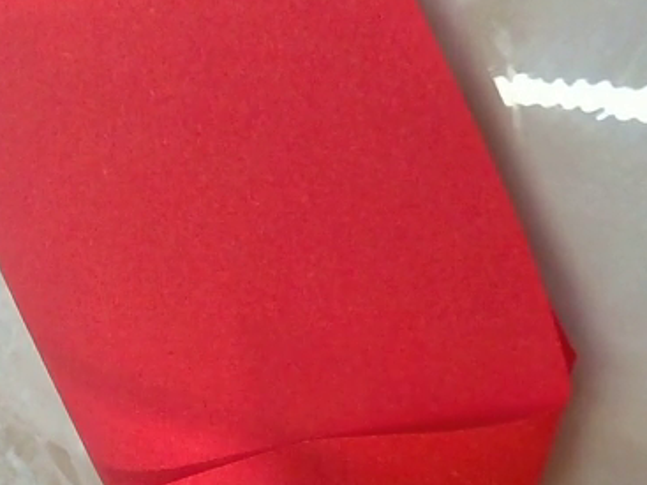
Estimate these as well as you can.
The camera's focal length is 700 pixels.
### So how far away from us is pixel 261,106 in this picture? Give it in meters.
approx. 0.077 m

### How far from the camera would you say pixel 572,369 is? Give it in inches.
approx. 2.5 in

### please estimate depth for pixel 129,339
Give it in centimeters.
approx. 10.5 cm

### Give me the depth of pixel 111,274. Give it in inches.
approx. 4.1 in

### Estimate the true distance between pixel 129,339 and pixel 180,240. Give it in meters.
approx. 0.023 m

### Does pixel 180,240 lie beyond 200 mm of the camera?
no

